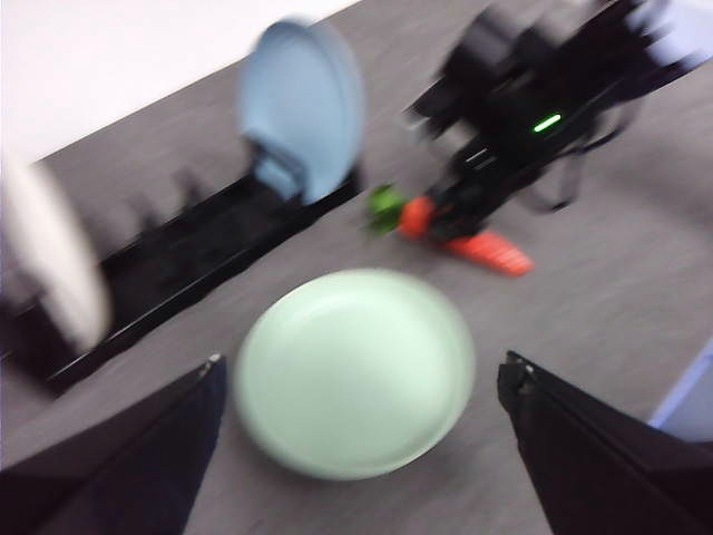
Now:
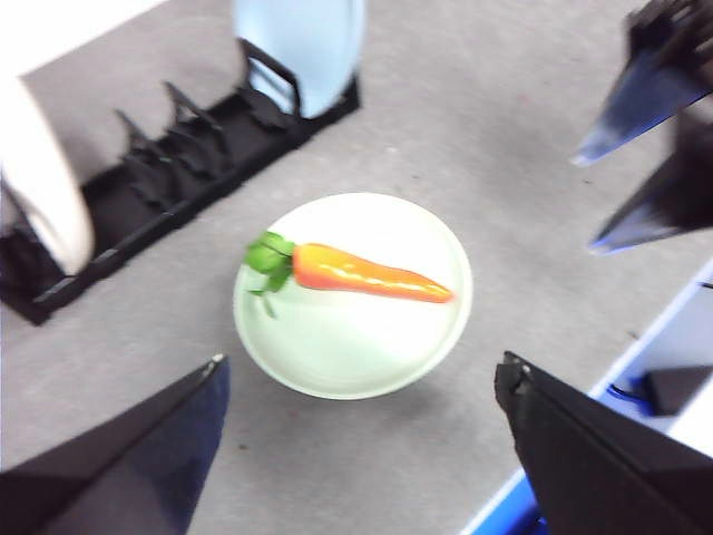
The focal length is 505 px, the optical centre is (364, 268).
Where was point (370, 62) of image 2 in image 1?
[372, 151]
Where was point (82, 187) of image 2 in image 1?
[101, 264]
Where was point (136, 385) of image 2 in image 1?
hidden
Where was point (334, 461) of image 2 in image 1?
out of view
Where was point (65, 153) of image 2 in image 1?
[82, 233]
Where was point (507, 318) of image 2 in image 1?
hidden
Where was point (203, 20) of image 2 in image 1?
[214, 109]
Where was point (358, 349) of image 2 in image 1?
[365, 422]
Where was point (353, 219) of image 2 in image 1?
[357, 293]
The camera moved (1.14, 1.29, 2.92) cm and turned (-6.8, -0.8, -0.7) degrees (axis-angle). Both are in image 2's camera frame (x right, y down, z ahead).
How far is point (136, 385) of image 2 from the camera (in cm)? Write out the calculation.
In image 1: hidden, so can't triangulate
Depth by eye: about 43.2 cm
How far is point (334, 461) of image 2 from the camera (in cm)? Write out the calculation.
In image 1: out of view, so can't triangulate
Depth by eye: about 38.4 cm
